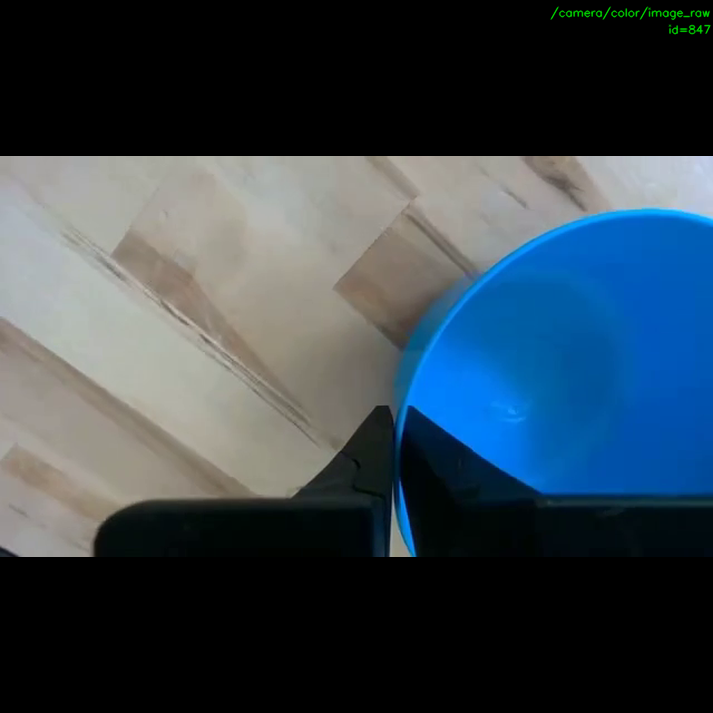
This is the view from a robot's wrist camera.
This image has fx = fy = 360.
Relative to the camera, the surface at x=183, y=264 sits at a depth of 0.126 meters.
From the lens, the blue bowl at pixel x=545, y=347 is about 0.135 meters away.
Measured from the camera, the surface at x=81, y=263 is 0.125 meters away.
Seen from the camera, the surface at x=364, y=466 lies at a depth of 0.067 meters.
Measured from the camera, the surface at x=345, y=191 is 0.120 meters away.
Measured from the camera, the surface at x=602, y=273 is 0.113 meters away.
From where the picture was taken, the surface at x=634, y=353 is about 0.127 meters away.
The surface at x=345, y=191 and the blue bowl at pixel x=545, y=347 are 0.091 meters apart.
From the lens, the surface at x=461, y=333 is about 0.130 meters away.
